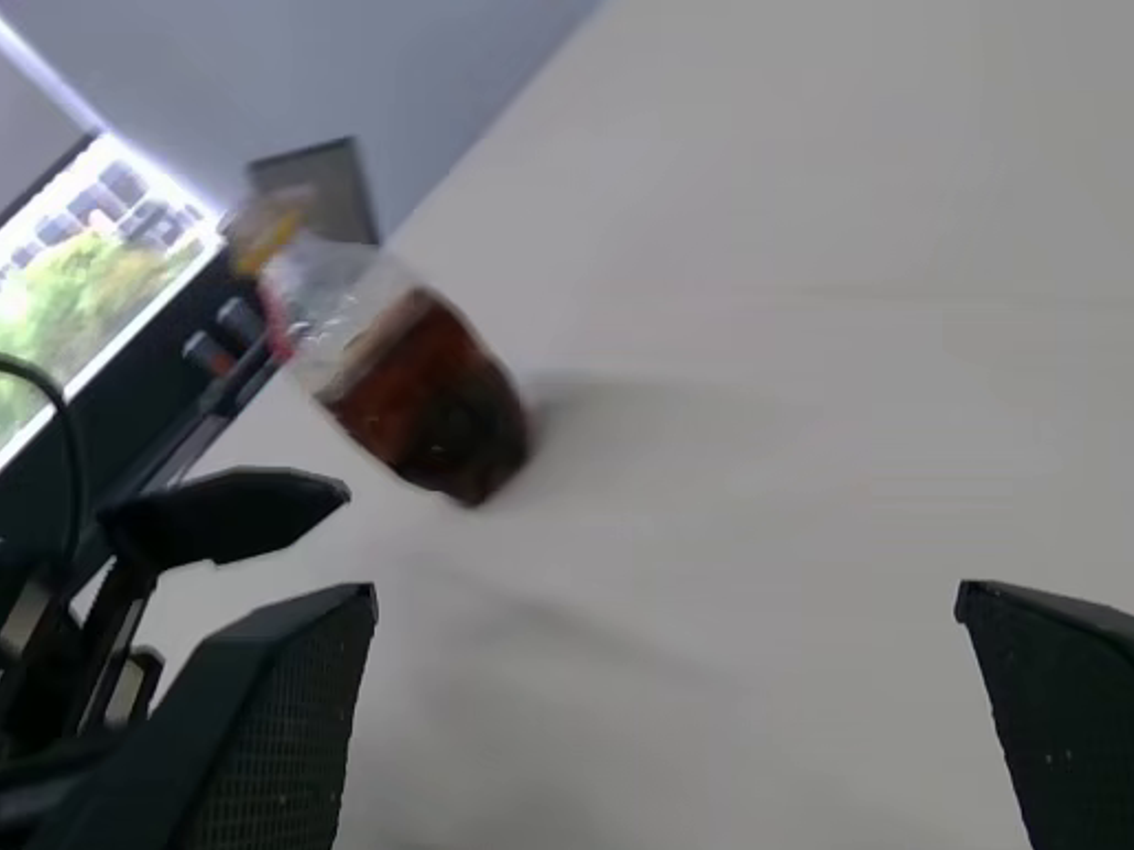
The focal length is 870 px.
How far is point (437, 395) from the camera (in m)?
0.361
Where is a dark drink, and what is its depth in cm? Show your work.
Pixel: (426, 408)
Edges: (241, 210), (507, 477)
Size in the image = √((507 − 241)² + (477 − 210)²) = 377 px
True size ≈ 15.1 cm
Depth = focal length × true size ÷ size in the image = 870 × 15.1 ÷ 377 = 34.8 cm
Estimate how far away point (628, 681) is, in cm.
28.4
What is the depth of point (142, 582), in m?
0.253
